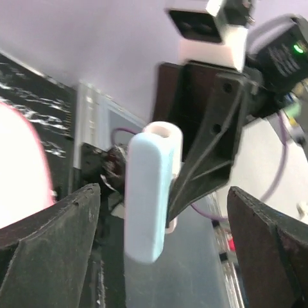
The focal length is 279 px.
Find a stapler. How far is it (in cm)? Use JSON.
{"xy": [149, 193], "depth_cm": 18.9}
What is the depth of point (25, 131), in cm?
25.5
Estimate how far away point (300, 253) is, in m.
0.067
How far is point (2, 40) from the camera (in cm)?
55.8
